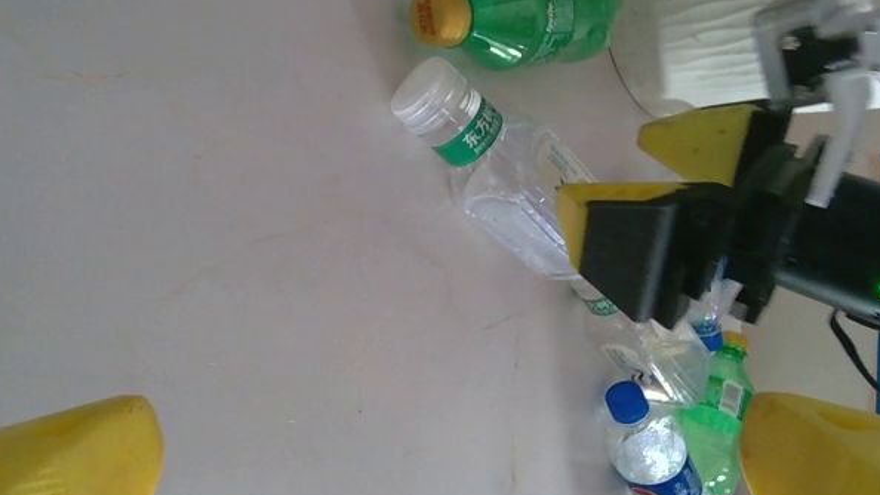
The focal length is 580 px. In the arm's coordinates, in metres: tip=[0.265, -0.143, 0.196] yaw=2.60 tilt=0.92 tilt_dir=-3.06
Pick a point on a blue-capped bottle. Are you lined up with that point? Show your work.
Blue-capped bottle: at (654, 461)
Where the gripper would land if lowered straight down: (102, 318)
Error right in the image ≈ 0.379 m
Error up in the image ≈ -0.153 m
Image right, in the arm's axes = (cos(yaw), sin(yaw)) = (cos(2.60), sin(2.60)) = (-0.857, 0.516)
Image up, in the arm's axes = (-sin(yaw), cos(yaw)) = (-0.516, -0.857)
Move = error right × image right + error up × image up = 0.379 × (-0.857, 0.516) + (-0.153) × (-0.516, -0.857) = (-0.246, 0.327) m
Target = tip + move = (0.265, -0.143) + (-0.246, 0.327) = (0.019, 0.184) m
Length of the move = √((-0.246)² + 0.327²) = 0.409 m
Lined up (within 0.02 m)? 0.409 ≥ 0.02, so no
